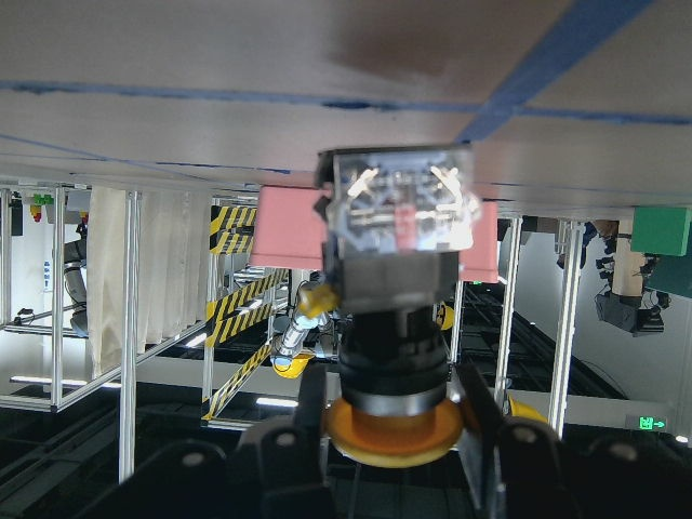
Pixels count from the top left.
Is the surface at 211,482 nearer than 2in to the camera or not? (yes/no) No.
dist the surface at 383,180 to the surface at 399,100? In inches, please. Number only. 0.9
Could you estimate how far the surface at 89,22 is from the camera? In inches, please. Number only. 3.2
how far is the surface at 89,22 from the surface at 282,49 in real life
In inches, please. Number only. 1.2
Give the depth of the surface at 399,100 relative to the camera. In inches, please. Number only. 4.8
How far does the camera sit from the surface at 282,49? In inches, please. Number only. 3.5
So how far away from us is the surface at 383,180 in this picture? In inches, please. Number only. 4.4
